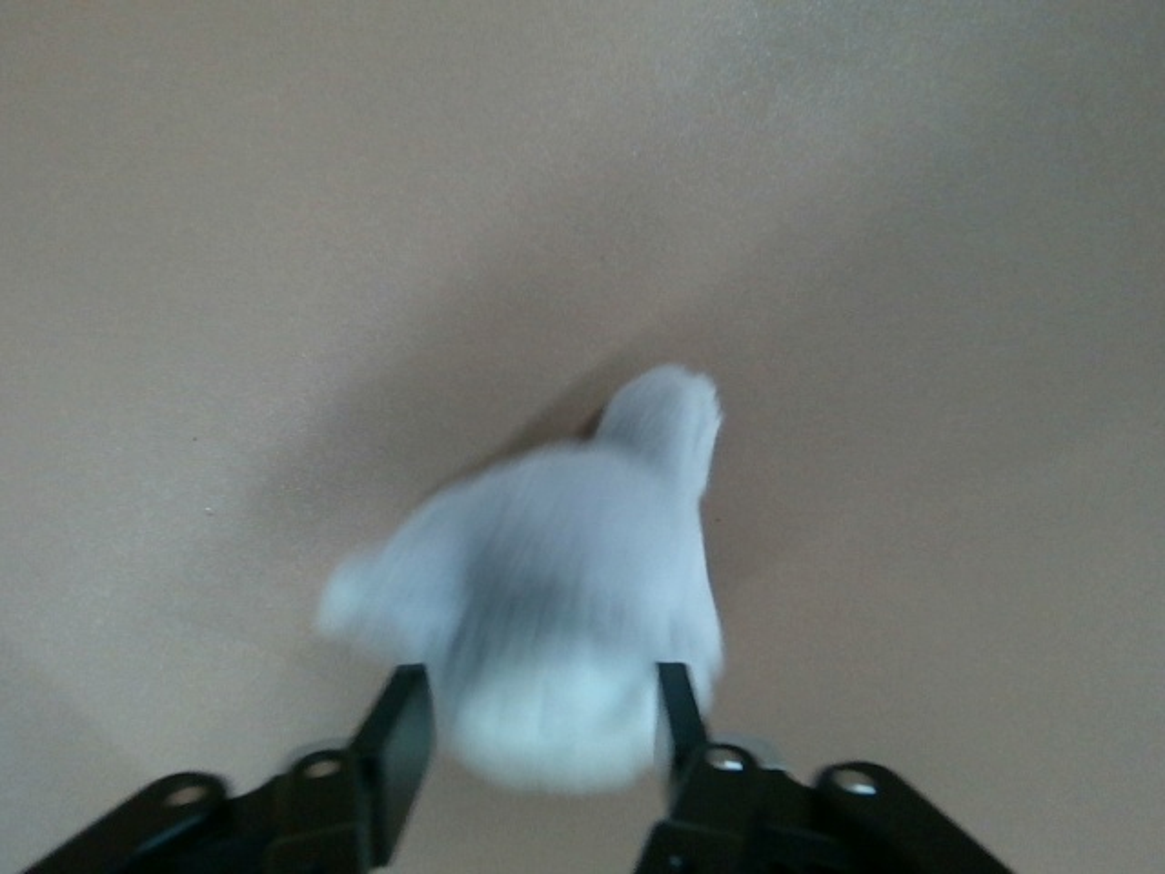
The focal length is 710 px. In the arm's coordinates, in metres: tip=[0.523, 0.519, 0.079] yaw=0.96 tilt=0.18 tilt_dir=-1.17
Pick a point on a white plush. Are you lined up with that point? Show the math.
White plush: pixel (547, 612)
Where the gripper would land: (541, 693)
Error right in the image ≈ 0.001 m
Error up in the image ≈ 0.018 m
Image right, in the arm's axes = (cos(yaw), sin(yaw)) = (cos(0.96), sin(0.96)) = (0.574, 0.819)
Image up, in the arm's axes = (-sin(yaw), cos(yaw)) = (-0.819, 0.574)
Move = error right × image right + error up × image up = 0.001 × (0.574, 0.819) + 0.018 × (-0.819, 0.574) = (-0.014, 0.011) m
Goal = tip + move = (0.523, 0.519) + (-0.014, 0.011) = (0.509, 0.530) m
Length of the move = √((-0.014)² + 0.011²) = 0.018 m
Lined up (within 0.02 m)? 0.018 < 0.02, so yes
